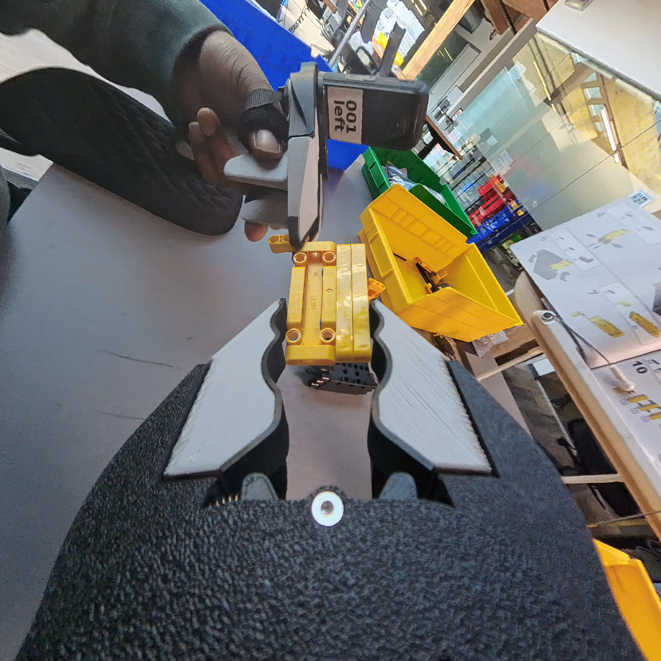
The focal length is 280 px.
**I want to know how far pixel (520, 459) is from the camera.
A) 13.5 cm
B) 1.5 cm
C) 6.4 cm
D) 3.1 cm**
C

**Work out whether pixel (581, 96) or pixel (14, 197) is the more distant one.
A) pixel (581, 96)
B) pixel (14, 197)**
A

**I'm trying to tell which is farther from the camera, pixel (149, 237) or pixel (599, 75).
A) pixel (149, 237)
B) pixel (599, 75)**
B

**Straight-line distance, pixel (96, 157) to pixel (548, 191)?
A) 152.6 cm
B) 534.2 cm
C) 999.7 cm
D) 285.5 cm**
B

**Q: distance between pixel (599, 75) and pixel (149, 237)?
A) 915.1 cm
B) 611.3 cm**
B

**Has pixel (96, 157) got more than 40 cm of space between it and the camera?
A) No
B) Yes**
A

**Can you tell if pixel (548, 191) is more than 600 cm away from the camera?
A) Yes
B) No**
B

